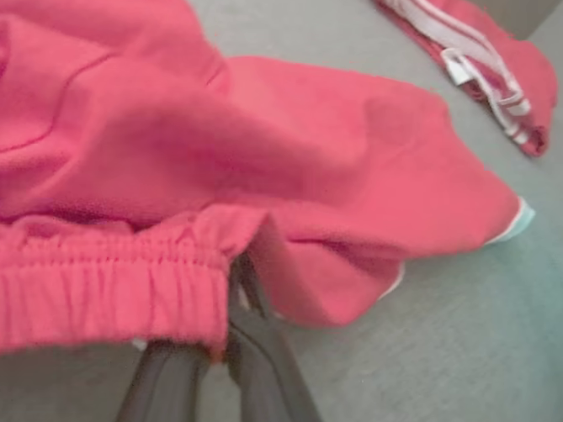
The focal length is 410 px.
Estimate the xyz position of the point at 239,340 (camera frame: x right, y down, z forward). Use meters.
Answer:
(-0.008, 0.024, 0.075)

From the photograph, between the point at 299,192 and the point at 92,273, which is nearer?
the point at 92,273

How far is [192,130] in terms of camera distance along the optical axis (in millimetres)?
111

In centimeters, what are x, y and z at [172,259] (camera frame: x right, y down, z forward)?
(-2.2, 1.0, 7.9)

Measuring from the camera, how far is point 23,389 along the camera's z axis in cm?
9.5

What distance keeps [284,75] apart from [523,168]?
24.2 cm

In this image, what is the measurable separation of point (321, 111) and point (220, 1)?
0.136 m

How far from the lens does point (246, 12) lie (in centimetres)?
27.2

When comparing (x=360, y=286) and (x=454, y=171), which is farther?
(x=454, y=171)

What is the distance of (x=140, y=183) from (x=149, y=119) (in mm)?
16

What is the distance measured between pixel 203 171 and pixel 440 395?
13.4 centimetres

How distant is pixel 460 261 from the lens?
227 millimetres

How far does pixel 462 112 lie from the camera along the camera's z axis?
34.2cm

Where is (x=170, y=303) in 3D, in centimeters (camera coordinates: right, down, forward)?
(-2.1, 1.7, 7.4)

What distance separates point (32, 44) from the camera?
3.63 inches

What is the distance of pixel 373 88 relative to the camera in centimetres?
20.9

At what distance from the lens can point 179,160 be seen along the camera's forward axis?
0.113m

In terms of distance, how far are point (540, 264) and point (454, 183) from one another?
0.101 m

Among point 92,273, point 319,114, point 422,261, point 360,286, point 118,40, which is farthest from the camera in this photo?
point 422,261

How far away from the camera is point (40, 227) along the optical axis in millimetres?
85

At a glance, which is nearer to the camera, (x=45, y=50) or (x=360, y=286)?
(x=45, y=50)

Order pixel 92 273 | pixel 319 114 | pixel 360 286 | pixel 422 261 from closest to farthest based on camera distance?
pixel 92 273 → pixel 360 286 → pixel 319 114 → pixel 422 261

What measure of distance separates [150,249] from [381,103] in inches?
6.28
